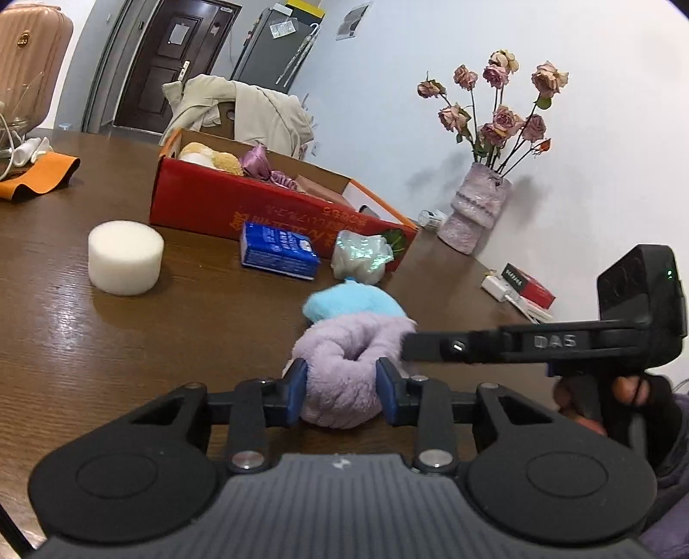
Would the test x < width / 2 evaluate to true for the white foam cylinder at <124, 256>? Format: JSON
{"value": "yes"}

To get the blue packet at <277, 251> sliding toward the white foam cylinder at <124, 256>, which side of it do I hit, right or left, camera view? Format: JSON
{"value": "right"}

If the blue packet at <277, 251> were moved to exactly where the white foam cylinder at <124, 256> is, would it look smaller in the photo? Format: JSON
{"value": "no"}

